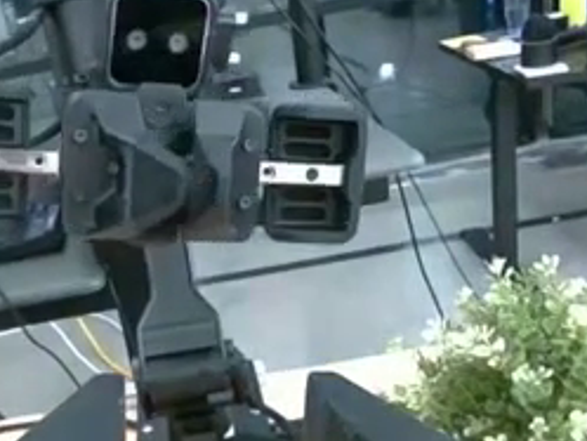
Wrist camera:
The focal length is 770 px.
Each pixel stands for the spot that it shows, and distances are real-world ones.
I'd like to know the distance between the point at (274, 293) and the point at (437, 135). Tell me briefly. Straight line: 4.5 feet.
camera to the point at (274, 293) distance pls
Tell me briefly. The point at (274, 293) sits about 9.3 feet away.
If you stretched a string from the point at (416, 397) straight to the point at (420, 74), how long would it be? Tell me briefly. I get 10.9 feet.
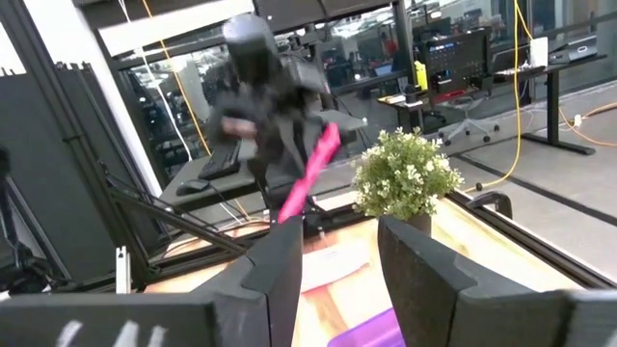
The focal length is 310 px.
I'd like to know the distance between the point at (496, 178) and the point at (70, 94). Tell me briefly. Straight line: 9.0 feet.
camera to the point at (496, 178) distance pls
Tell me briefly. The point at (496, 178) sits about 8.2 feet away.
If you stretched a string from the point at (364, 38) straight to the point at (88, 99), how long would it be? Tell me briefly. I get 9.4 feet.
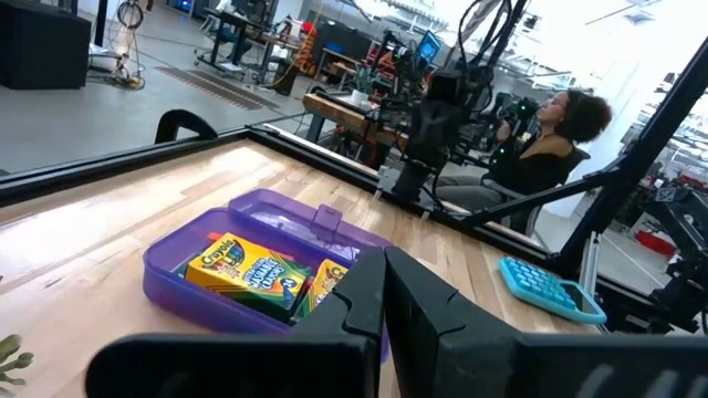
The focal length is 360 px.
I'd like to know the distance between the point at (633, 317) and the point at (197, 43). Tell me briefly. Straight line: 21.5 feet.
camera to the point at (633, 317) distance pls
Tell me briefly. The point at (633, 317) sits about 2.4 feet away.
If you stretched a string from the point at (261, 181) straight to the point at (402, 170), how long would it be? Tell me briefly. I get 1.0 feet.
